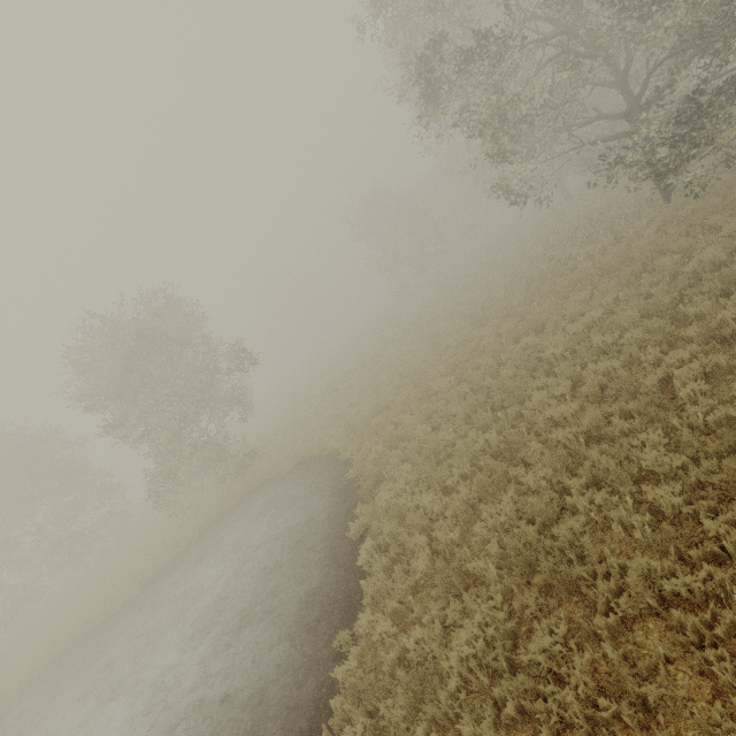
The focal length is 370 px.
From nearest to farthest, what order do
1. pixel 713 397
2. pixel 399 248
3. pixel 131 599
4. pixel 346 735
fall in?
pixel 346 735
pixel 713 397
pixel 131 599
pixel 399 248

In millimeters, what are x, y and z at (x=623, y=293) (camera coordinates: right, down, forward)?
(7437, -2156, 10695)

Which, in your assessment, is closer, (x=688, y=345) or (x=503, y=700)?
(x=503, y=700)

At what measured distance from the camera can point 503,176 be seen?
15164mm

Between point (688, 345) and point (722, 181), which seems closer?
point (688, 345)

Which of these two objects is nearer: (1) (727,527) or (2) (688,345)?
(1) (727,527)

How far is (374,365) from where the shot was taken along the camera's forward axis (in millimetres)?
23016

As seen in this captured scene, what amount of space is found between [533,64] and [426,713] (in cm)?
1994

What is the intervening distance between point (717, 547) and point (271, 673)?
25.8ft

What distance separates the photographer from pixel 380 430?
43.5 ft

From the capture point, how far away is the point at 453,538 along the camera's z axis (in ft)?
23.1

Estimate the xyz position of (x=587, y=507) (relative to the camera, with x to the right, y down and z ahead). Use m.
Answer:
(3.41, 2.18, 5.73)

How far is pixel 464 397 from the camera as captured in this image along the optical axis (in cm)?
1184

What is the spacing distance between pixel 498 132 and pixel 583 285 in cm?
609

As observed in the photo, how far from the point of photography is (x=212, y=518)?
18469 mm

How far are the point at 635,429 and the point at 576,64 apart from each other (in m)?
12.9

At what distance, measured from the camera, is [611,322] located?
30.5 ft

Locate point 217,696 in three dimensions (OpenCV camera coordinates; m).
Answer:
(-3.20, 7.00, 7.84)

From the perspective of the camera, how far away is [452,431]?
10383 mm

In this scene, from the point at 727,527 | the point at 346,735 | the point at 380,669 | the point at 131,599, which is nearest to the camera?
the point at 727,527

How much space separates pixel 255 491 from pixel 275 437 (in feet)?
18.1

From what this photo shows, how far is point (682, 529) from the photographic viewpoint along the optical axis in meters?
4.46

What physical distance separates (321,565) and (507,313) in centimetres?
1213
